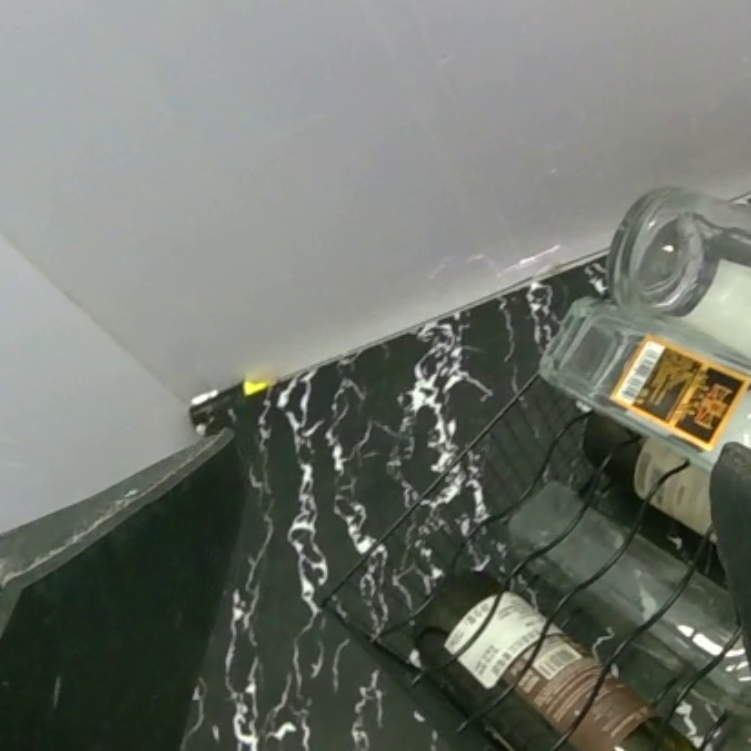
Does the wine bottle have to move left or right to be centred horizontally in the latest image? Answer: left
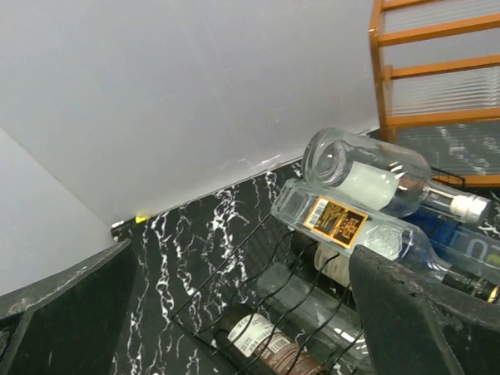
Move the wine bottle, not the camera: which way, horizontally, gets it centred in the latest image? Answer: left
